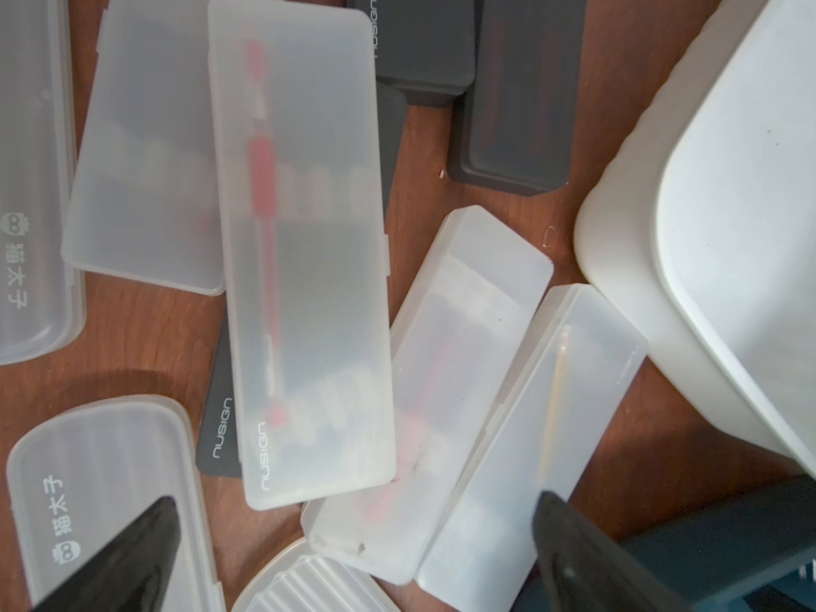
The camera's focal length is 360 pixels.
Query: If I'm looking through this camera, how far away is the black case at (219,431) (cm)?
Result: 17.2 centimetres.
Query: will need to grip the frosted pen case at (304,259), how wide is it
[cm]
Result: 7.3 centimetres.
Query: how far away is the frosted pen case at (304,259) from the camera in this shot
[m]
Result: 0.161 metres.
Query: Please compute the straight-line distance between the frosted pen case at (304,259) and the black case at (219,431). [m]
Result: 0.087 metres.
